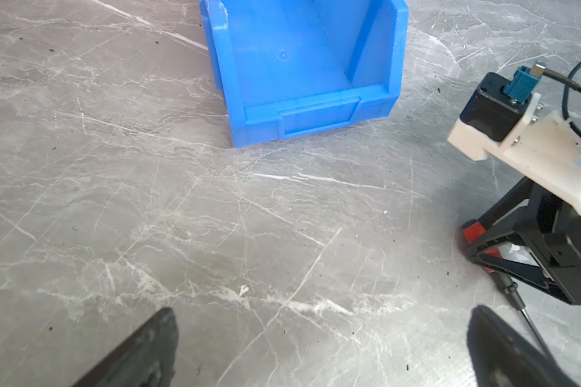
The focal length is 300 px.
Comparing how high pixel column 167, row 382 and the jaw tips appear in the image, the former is lower.
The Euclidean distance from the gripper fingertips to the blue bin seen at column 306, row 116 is 187 mm.
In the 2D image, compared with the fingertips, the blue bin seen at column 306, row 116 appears higher.
